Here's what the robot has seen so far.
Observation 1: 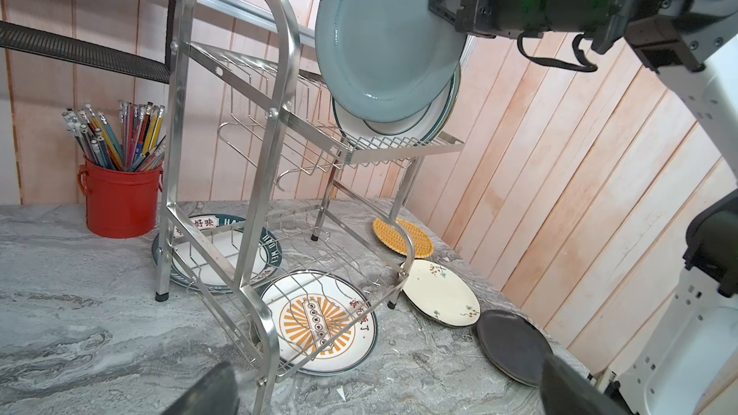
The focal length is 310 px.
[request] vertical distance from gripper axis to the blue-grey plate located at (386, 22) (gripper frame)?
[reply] It's 4.1 in up.
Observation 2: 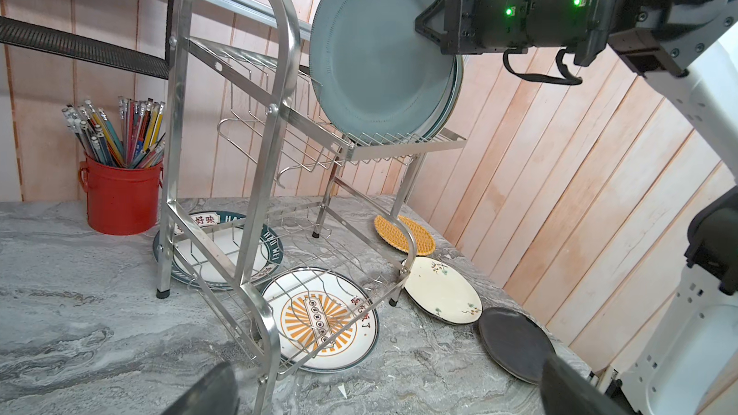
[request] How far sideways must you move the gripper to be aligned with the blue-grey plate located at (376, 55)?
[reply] 0.4 in to the left or so.
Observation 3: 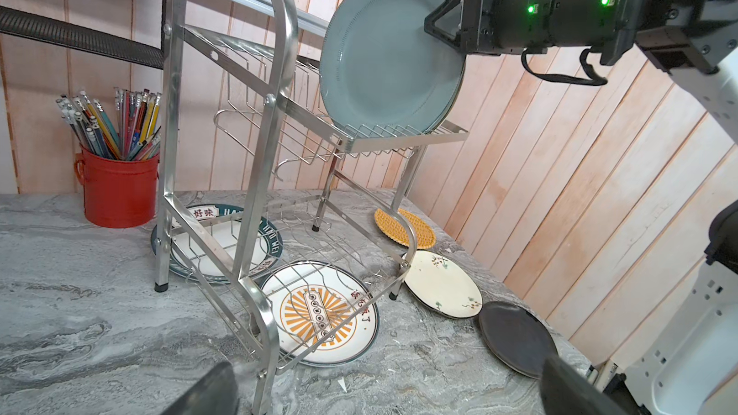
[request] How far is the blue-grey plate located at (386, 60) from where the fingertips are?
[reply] My estimate: 13.7 in.
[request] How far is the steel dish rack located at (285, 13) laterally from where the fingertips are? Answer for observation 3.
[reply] Approximately 2.9 in to the left.
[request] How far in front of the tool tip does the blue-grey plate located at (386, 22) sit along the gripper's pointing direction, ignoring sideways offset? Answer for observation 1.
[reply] Estimated 16.0 in.
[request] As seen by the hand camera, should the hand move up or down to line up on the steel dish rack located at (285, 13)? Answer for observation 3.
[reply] That's a move up.
